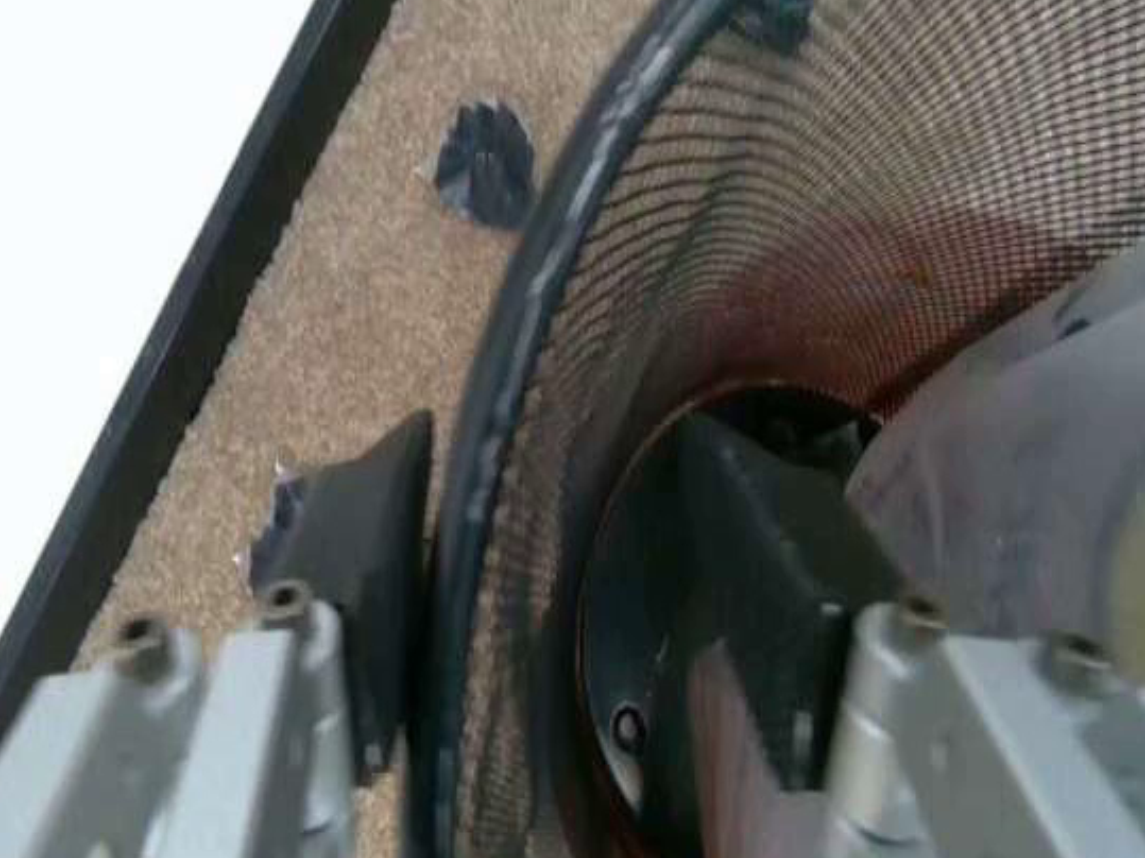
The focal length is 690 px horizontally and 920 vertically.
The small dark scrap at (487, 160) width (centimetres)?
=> 5.1
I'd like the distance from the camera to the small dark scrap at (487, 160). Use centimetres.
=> 37.2
